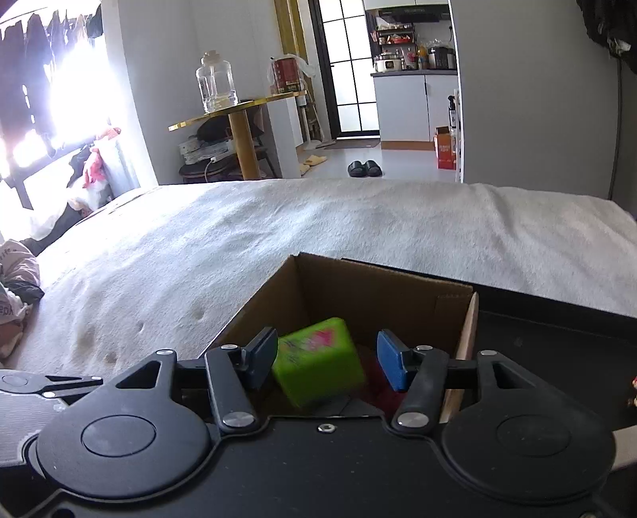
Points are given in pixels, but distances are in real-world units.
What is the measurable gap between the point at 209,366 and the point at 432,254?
0.36 meters

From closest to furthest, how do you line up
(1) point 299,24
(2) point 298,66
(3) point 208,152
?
(2) point 298,66
(3) point 208,152
(1) point 299,24

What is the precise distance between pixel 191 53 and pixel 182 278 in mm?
1699

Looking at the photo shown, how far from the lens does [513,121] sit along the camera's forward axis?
1.06 metres

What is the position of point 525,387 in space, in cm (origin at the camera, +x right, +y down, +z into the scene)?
(5.7, 3.6, 6.4)

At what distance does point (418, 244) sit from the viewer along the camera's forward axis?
1.365 ft

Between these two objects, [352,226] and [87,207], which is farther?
[87,207]

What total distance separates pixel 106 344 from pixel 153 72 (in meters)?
1.58

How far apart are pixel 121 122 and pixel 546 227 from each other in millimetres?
1947

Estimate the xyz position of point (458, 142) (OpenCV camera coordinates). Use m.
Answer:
(0.737, -0.666, 1.449)

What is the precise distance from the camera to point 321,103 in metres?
2.88

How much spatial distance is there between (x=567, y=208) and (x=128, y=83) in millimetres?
1837

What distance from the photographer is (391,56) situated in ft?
6.86

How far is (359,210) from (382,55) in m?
2.36

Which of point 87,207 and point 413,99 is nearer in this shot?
point 87,207

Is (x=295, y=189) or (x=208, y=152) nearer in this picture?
(x=295, y=189)

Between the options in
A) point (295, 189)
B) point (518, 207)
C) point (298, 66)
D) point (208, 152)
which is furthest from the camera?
point (208, 152)

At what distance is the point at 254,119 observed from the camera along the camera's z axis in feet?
4.63

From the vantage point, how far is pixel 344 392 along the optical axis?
0.598 feet

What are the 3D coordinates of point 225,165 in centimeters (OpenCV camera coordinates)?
(-50.4, -47.3, 136.3)

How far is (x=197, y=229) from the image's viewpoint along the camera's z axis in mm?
582

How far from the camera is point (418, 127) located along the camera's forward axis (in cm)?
229.8

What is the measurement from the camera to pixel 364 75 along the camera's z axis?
2.59m
